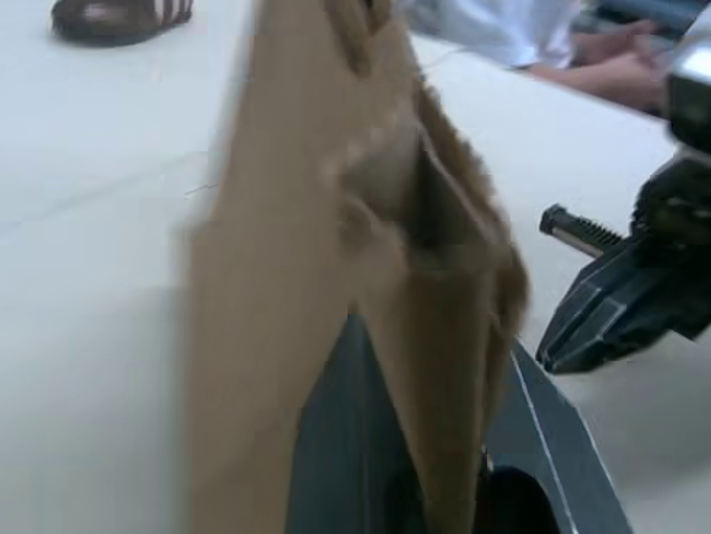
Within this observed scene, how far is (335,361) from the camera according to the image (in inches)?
2.85

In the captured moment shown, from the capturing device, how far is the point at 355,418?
2.55 inches

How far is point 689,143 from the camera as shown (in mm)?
211

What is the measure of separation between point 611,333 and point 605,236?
0.079m

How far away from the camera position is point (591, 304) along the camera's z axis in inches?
7.94

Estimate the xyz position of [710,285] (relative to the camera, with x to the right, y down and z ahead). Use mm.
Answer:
(131, 7, 212)

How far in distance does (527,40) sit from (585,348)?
0.867 m

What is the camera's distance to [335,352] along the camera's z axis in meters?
0.074

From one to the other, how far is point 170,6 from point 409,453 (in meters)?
0.636

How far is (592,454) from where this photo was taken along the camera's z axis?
0.065m

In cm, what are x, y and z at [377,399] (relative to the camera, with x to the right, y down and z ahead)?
(0.2, 1.5, 6.7)

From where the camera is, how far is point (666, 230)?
217 mm

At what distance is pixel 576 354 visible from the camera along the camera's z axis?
0.190 m

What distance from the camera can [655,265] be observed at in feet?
0.704

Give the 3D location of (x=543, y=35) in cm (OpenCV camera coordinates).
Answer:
(31.1, -38.5, 94.0)
